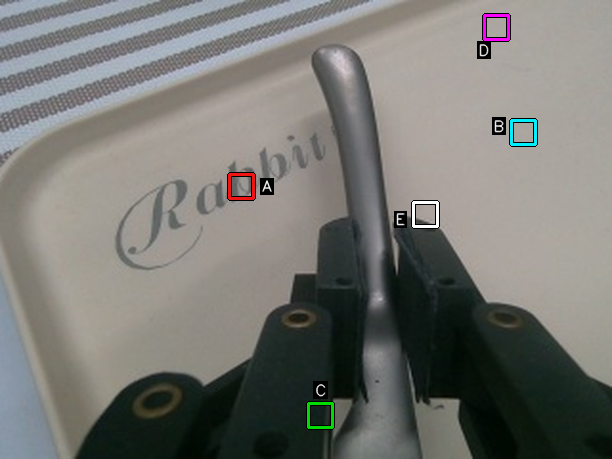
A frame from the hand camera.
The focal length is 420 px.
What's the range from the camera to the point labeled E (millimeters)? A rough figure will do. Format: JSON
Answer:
{"answer_mm": 151}
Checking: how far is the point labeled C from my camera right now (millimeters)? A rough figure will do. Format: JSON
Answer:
{"answer_mm": 50}
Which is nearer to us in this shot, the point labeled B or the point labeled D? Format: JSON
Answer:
{"answer": "point labeled B"}
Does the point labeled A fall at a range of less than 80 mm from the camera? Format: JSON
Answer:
{"answer": false}
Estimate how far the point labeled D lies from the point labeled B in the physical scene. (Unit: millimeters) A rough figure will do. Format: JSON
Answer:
{"answer_mm": 76}
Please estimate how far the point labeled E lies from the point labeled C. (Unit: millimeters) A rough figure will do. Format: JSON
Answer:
{"answer_mm": 113}
